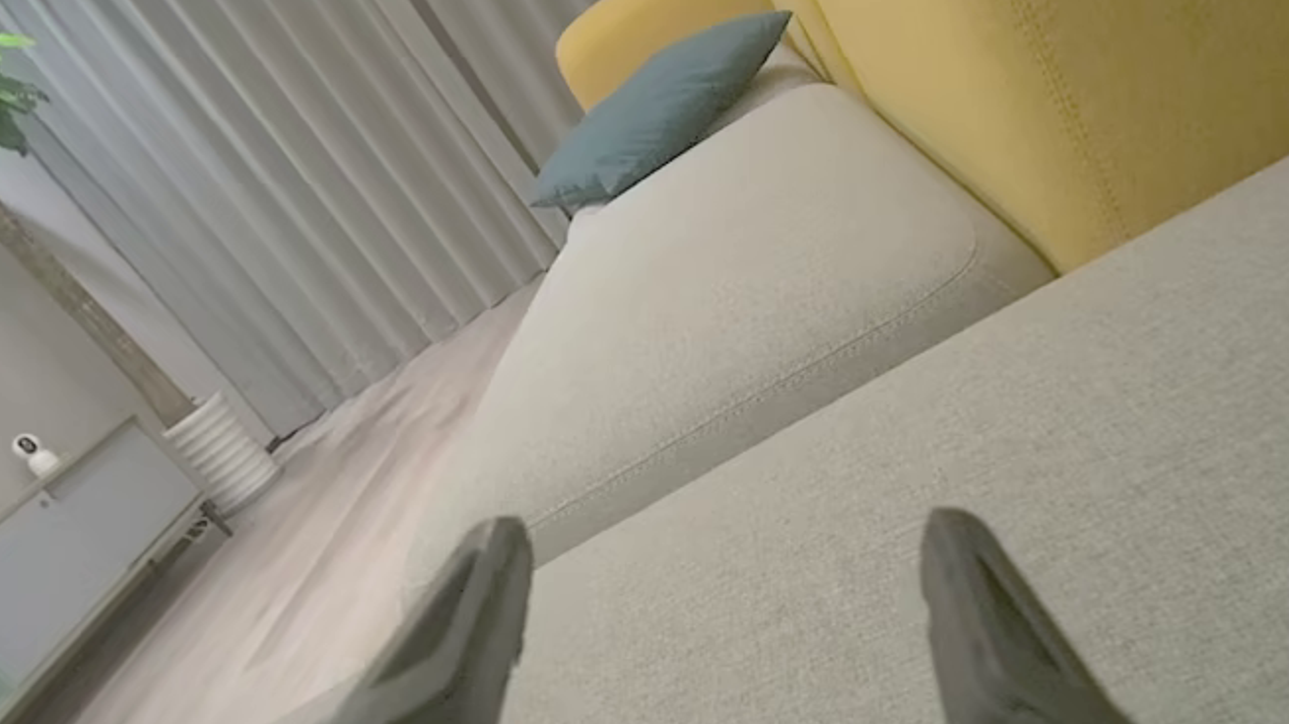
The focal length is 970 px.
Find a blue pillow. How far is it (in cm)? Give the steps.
Pixel: (680, 89)
Opposite edges: (553, 206), (774, 12)
Apparent size = sqrt((774 - 553)^2 + (206 - 12)^2) = 294 px
Actual size ≈ 52.6 cm
Distance = focal length * actual size / apparent size = 970 * 52.6 / 294 = 173.5 cm
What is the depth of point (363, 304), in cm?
399.0
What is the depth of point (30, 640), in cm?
238.0
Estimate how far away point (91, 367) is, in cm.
351.4
